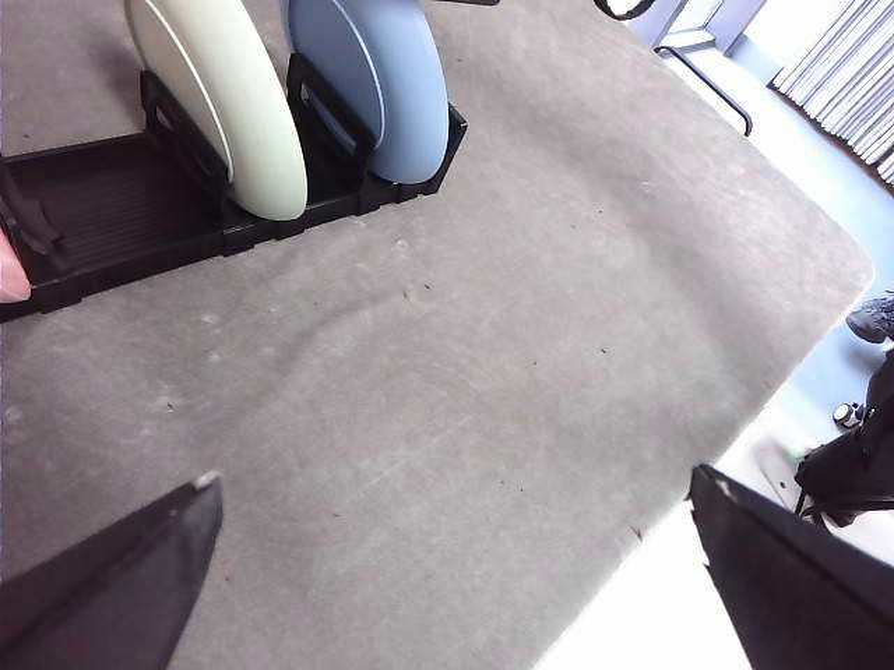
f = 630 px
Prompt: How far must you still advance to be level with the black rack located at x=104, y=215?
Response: 33.6 centimetres

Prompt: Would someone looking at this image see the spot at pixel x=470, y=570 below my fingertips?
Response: Yes

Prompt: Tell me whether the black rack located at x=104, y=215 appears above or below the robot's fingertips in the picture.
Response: Above

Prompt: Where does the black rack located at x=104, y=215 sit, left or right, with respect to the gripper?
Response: Left

